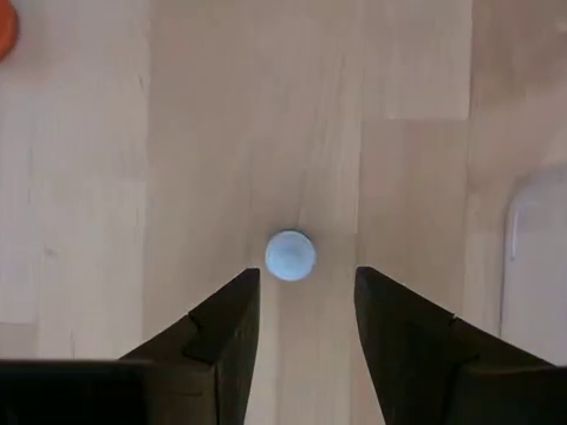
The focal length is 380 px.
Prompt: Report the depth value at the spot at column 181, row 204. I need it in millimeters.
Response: It's about 164 mm away.

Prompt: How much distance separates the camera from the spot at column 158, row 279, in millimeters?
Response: Approximately 164 mm.

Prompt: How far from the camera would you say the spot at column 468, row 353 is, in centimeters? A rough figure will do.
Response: Roughly 6 cm.

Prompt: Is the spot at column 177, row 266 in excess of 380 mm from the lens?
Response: no

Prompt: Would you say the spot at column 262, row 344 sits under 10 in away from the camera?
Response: yes

